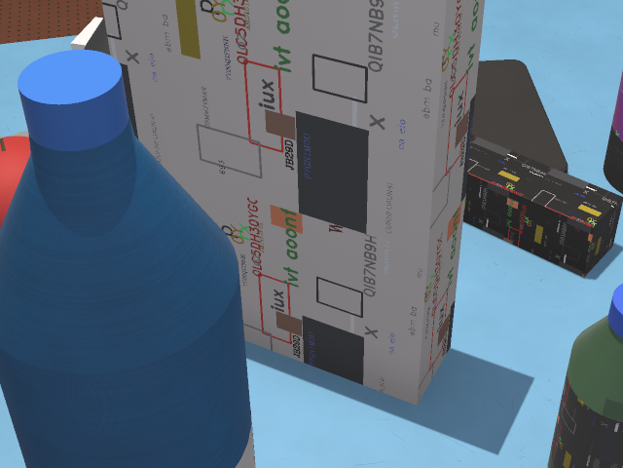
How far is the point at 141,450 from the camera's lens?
1.118ft

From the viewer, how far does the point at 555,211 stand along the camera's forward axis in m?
0.670

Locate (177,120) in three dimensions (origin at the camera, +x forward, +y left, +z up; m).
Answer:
(0.556, 0.072, 0.061)

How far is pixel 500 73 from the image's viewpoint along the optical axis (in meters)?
0.864

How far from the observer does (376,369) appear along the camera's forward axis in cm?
60.1

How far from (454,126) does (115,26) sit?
18.3 cm

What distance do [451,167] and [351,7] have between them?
0.338 feet

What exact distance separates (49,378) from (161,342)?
0.121ft

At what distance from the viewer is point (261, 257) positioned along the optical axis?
1.938 feet

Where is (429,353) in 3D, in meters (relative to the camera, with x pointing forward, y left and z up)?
(0.594, -0.067, -0.068)

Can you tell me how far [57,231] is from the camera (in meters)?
0.306

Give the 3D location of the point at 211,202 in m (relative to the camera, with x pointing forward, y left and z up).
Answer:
(0.583, 0.056, 0.018)

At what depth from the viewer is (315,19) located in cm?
47.4

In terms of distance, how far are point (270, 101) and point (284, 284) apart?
0.402ft

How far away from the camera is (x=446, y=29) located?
44.8 centimetres

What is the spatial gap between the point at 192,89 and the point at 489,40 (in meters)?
0.453

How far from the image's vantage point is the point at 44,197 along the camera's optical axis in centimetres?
30.5
